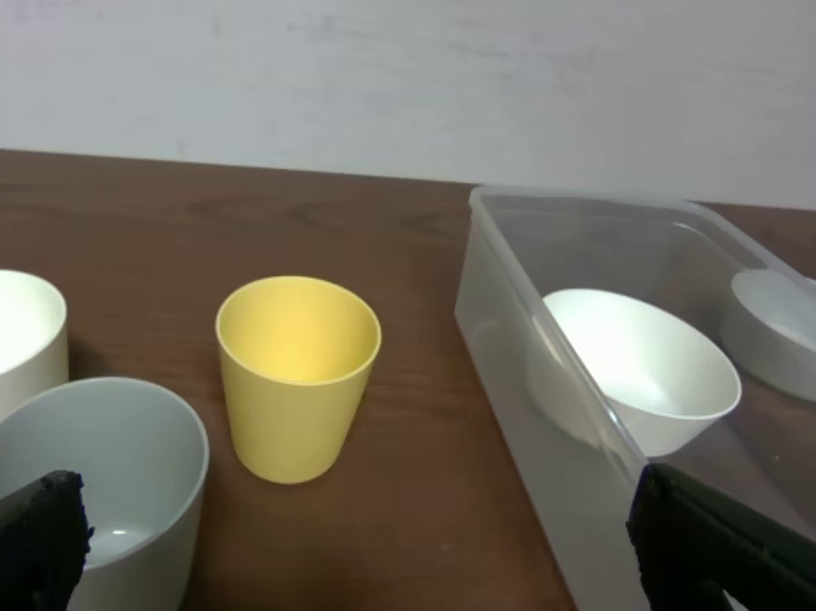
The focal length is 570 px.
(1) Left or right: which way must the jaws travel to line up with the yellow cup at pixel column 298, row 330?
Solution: left
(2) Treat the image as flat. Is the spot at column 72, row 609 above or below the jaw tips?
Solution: below
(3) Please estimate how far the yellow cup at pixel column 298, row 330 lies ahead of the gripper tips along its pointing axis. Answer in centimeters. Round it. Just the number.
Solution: 19
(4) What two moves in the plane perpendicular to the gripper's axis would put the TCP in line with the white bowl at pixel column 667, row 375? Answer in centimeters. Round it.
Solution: 20 to the right, then 13 down
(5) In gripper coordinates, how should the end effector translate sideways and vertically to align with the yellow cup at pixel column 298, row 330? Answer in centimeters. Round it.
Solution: 3 to the left, then 8 down
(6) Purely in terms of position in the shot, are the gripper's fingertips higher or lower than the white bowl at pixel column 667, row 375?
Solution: lower
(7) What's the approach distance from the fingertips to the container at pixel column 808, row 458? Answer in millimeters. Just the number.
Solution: 177
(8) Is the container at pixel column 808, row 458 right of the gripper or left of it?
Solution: right
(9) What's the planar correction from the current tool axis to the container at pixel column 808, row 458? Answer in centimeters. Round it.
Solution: 26 to the right, then 15 down
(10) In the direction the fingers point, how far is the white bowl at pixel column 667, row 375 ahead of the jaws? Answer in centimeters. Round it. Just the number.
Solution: 23
